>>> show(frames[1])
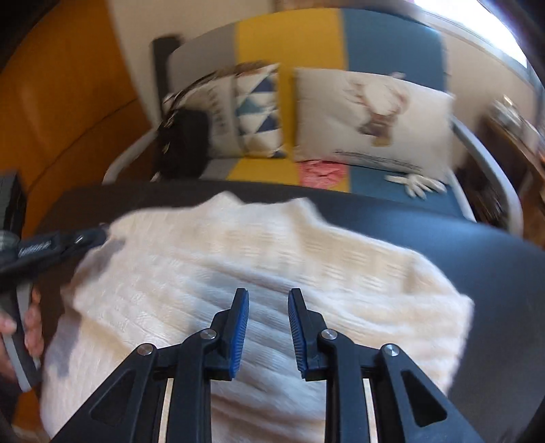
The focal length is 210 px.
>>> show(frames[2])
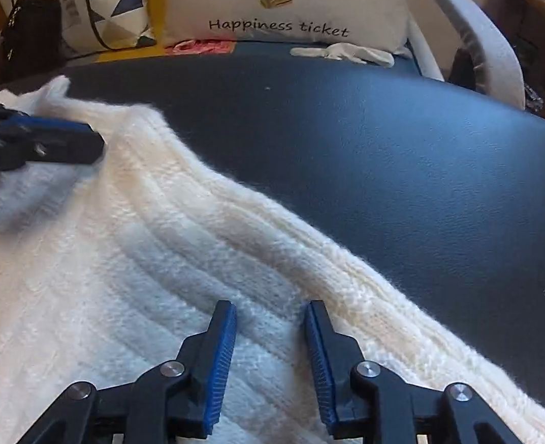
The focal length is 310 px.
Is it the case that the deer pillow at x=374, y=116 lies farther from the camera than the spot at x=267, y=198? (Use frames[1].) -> yes
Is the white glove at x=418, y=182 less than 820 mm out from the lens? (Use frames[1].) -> yes
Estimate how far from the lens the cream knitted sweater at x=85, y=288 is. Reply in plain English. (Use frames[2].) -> 140 mm from the camera.
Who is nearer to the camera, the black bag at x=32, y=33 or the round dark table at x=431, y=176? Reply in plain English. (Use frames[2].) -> The round dark table is the nearer one.
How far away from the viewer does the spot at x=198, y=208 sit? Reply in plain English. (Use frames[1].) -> Roughly 262 mm from the viewpoint.
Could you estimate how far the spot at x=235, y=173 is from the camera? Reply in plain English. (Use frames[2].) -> It's about 186 mm away.
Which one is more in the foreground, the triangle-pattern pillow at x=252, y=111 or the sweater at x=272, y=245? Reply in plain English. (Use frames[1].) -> The sweater is closest.
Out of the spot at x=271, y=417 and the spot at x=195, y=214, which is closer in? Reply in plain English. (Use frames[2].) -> It looks like the spot at x=271, y=417 is nearer.
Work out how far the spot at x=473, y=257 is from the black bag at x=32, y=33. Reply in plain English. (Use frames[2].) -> It comes to 871 mm.
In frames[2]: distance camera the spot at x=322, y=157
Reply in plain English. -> I'd say 192 mm.
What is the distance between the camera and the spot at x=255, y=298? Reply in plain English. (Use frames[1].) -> It's 169 mm away.
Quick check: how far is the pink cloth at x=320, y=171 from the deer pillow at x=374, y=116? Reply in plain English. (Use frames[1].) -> approx 232 mm
